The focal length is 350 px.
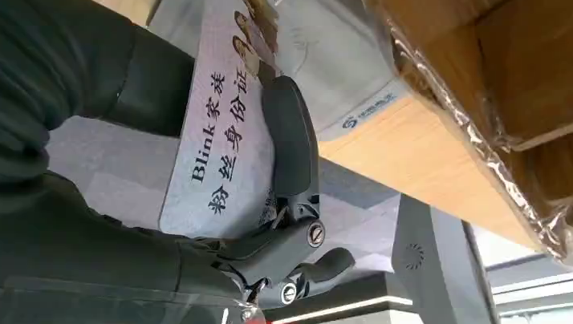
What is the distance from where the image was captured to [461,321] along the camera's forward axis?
1.03m

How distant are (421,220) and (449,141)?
1.06 meters

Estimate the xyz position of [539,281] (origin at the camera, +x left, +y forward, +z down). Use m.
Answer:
(-2.107, 2.811, 0.992)

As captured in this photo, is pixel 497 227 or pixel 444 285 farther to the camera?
pixel 444 285

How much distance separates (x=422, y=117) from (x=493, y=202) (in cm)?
16.9

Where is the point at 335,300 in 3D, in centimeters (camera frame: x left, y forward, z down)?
(-50.0, 353.4, 142.8)

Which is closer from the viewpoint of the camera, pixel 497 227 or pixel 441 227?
pixel 497 227

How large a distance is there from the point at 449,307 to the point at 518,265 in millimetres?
2487

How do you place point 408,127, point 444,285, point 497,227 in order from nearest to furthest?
point 408,127, point 497,227, point 444,285

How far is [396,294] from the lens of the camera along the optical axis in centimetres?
311.0

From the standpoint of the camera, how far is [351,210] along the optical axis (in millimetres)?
2101

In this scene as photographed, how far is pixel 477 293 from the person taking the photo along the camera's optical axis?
1.17 m

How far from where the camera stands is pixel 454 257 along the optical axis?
119.2 cm

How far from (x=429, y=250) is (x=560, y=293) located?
2.86m

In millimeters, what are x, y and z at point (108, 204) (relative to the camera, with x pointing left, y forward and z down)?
(1064, 2078, 253)

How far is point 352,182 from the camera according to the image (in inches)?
71.46

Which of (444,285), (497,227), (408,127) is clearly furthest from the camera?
(444,285)

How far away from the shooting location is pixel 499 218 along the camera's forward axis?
0.38m

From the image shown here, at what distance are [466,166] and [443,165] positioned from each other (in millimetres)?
21

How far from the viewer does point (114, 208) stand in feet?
7.01

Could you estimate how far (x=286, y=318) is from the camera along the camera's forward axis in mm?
4024

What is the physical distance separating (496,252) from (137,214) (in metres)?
2.73
